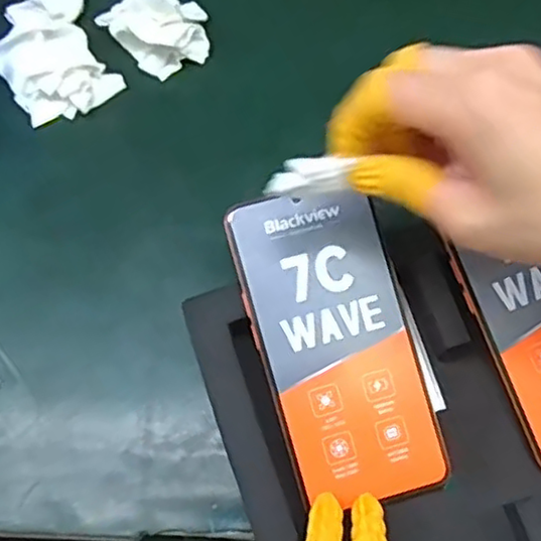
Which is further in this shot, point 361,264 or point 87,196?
point 87,196

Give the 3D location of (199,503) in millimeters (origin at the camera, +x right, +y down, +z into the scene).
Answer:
(-37, 121, 337)

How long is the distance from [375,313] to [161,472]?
0.455ft

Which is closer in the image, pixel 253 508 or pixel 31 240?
pixel 253 508

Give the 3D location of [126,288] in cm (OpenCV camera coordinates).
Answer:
(-8.2, 1.2, 39.5)

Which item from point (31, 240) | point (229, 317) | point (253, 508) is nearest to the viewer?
point (253, 508)

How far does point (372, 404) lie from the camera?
1.070 ft

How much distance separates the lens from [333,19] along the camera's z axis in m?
0.449

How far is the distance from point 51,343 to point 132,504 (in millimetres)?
103

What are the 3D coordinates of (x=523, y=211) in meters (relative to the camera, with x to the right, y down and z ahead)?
(0.091, -0.021, 0.240)

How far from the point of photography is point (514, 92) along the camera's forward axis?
0.239 metres

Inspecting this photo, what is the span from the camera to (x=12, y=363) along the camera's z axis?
0.375 metres

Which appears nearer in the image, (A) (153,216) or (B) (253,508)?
(B) (253,508)

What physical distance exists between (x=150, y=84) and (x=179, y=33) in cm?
3.4

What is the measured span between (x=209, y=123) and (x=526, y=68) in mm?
228

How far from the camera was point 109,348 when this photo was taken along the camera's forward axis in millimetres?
379

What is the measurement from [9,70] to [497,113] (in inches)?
12.16

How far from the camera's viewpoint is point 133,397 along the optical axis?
0.365 meters

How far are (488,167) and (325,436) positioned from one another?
0.153 m

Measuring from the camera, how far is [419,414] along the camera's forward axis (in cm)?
32.5

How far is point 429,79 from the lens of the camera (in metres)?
0.248

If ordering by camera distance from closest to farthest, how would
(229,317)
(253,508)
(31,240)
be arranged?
1. (253,508)
2. (229,317)
3. (31,240)

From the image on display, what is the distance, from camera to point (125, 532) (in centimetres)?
33.4
